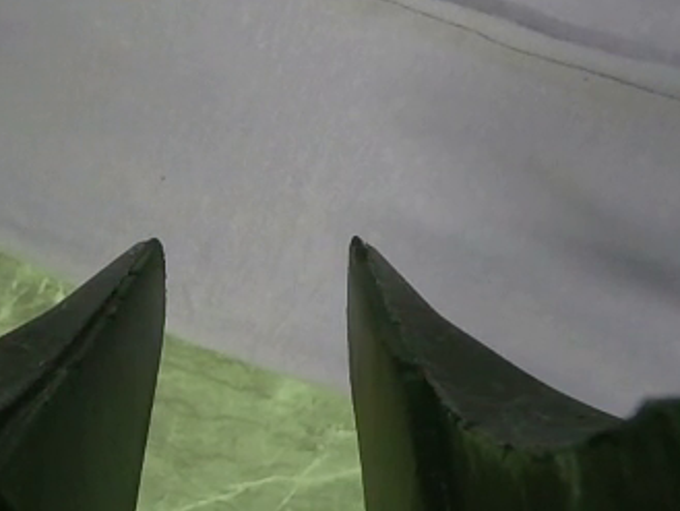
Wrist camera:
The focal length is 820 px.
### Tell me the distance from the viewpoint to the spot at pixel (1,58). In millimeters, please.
240 mm

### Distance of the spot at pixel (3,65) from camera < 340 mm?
Yes

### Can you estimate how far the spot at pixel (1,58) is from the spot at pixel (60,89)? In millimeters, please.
23 mm

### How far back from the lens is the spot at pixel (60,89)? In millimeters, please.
238 mm

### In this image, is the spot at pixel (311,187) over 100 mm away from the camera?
Yes

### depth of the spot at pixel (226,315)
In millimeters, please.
251 mm

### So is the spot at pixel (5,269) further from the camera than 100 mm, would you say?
Yes

